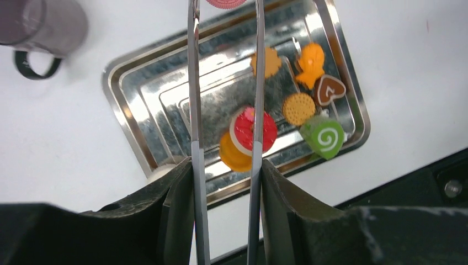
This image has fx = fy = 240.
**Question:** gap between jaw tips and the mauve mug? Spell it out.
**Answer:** Twenty-six centimetres.

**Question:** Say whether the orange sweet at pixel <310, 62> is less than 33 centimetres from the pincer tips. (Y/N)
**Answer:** Y.

